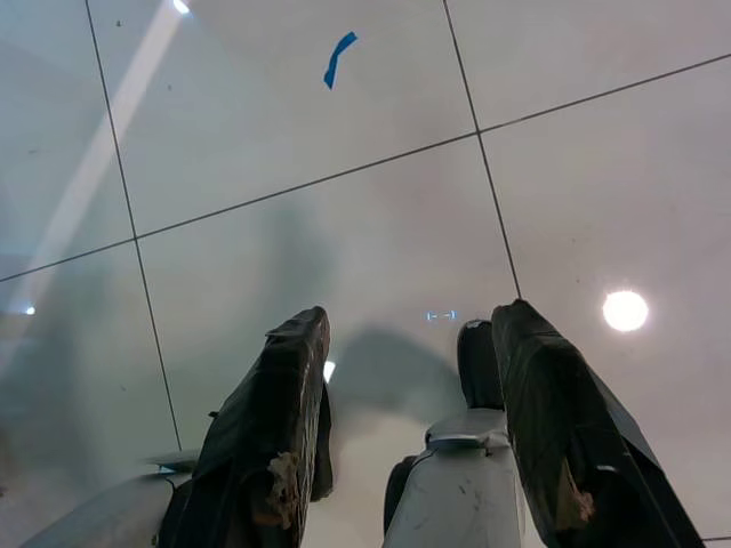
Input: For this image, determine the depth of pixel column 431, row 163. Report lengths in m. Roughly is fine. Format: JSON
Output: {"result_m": 0.66}
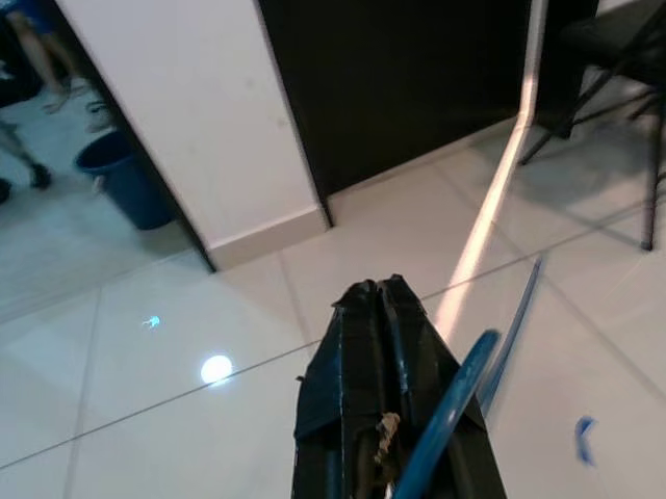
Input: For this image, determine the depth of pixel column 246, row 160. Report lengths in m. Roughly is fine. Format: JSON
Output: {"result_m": 0.96}
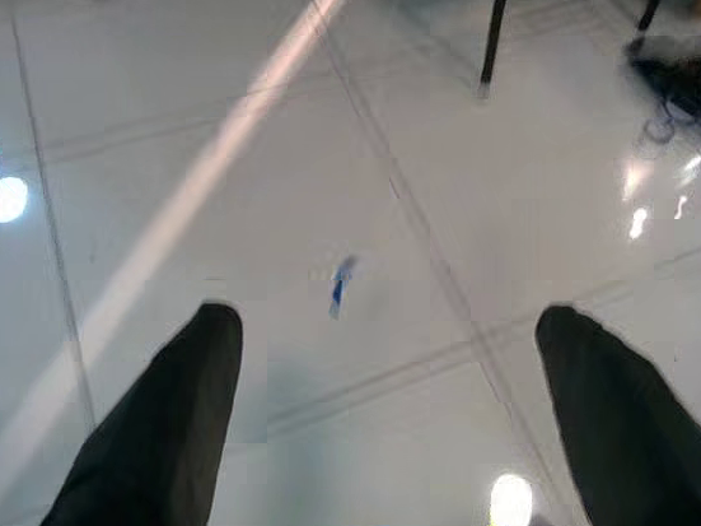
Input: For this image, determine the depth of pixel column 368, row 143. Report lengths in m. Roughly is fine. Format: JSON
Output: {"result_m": 0.88}
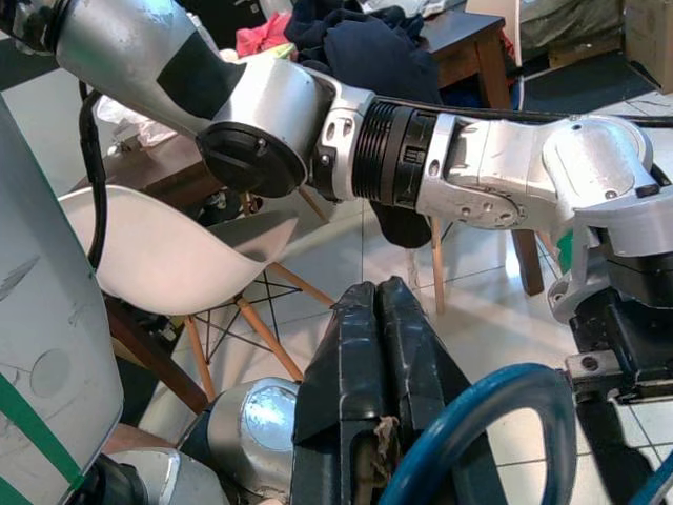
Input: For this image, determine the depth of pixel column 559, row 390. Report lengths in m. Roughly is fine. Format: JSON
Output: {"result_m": 0.07}
